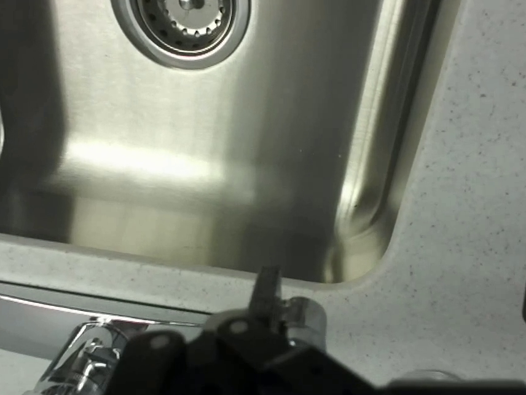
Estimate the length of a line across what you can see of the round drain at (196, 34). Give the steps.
True size ≈ 10.3 cm
Edges: (127, 34), (243, 34)
Size in the image = 243 - 127 = 116 px
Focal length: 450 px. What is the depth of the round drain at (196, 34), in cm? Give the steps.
Distance from the camera = focal length · true size / size in the image = 450 · 10.3 / 116 = 40.0 cm
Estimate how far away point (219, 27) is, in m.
0.400
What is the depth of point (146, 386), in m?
0.093
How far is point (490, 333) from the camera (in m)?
0.342
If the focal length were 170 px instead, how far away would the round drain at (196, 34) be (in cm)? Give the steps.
Distance from the camera = focal length · true size / size in the image = 170 · 10.3 / 116 = 15.1 cm
